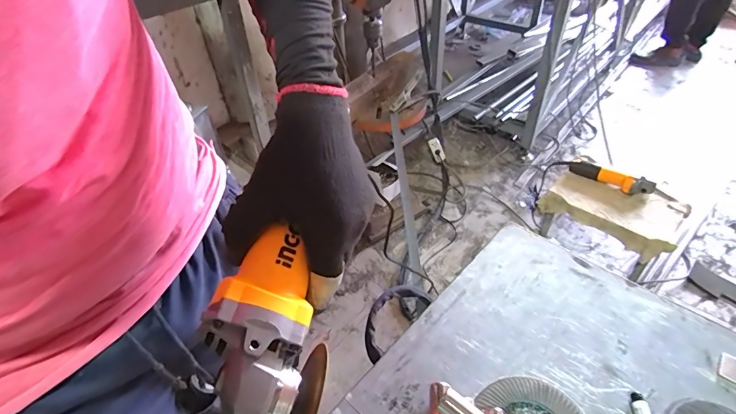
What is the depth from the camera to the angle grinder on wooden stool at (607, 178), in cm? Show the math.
Edge pixels: (568, 167), (654, 191)
Real size across the view ≈ 31.6 cm
Apparent size = sqrt((654 - 568)^2 + (191 - 167)^2) = 89 px
Focal length ≈ 410 px
Distance = focal length * real size / apparent size = 410 * 31.6 / 89 = 145.6 cm
